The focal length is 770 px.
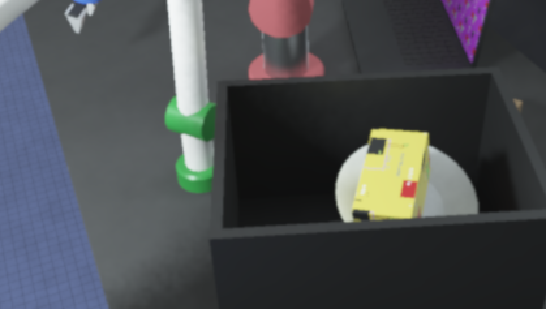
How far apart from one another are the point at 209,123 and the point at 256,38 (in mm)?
462

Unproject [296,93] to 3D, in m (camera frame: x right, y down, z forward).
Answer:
(0.033, -0.086, 1.078)

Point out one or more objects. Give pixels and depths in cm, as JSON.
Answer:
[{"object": "box", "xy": [394, 176], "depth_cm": 91.1}]

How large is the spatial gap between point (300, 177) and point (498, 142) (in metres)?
0.305

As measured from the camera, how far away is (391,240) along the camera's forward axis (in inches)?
33.90

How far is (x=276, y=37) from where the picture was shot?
1333mm

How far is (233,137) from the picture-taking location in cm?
112.7

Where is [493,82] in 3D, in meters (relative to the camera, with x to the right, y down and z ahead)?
(0.310, -0.100, 1.059)

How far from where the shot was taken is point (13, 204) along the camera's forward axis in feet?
8.251

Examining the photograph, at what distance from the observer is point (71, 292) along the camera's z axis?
222.7 centimetres

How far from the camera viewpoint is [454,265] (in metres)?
0.892

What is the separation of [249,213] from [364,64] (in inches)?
17.11

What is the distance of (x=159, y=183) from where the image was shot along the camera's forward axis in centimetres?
125.0

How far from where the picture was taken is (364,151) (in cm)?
103.2
